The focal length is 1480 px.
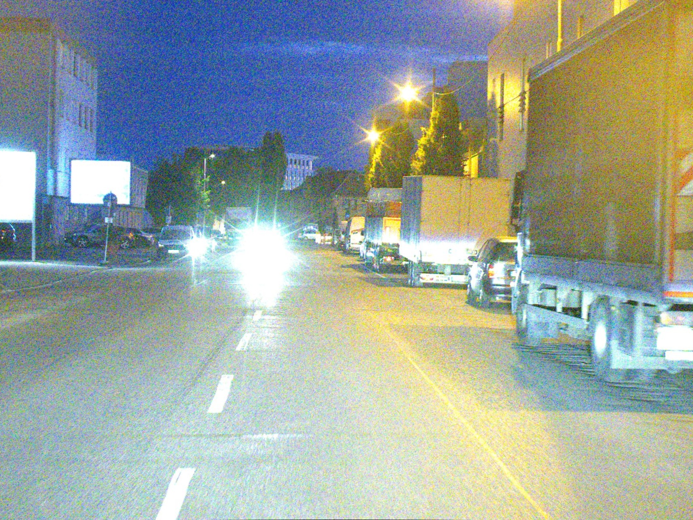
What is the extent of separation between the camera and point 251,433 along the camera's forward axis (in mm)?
11202

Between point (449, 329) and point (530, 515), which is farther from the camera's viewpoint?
point (449, 329)

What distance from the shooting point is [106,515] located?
307 inches

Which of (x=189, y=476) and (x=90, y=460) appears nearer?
(x=189, y=476)

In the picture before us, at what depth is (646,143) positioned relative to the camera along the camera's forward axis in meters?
14.5

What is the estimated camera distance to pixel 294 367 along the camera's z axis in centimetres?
1664

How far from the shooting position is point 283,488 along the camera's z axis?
8815mm

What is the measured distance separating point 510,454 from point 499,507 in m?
2.02

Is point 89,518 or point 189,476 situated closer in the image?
point 89,518

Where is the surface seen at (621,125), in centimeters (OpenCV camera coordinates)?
(291, -142, 1575)

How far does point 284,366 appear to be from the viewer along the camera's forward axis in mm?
16627

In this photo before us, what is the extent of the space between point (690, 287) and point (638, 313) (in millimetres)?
743

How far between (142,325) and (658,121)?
474 inches

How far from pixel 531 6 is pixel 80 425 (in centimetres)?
6467

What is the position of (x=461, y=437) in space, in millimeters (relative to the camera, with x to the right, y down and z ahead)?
(852, 1310, 11023)

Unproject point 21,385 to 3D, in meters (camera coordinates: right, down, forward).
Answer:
(-3.21, 1.23, 14.61)

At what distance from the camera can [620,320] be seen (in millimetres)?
15905

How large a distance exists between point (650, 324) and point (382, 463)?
202 inches

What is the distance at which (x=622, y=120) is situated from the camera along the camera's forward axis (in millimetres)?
15744

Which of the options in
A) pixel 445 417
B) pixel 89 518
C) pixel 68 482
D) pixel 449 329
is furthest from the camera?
pixel 449 329

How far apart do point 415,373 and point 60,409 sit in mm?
4997

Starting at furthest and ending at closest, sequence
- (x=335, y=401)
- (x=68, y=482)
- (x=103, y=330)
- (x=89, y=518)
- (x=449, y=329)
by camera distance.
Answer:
1. (x=449, y=329)
2. (x=103, y=330)
3. (x=335, y=401)
4. (x=68, y=482)
5. (x=89, y=518)

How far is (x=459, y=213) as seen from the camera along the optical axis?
4282 cm
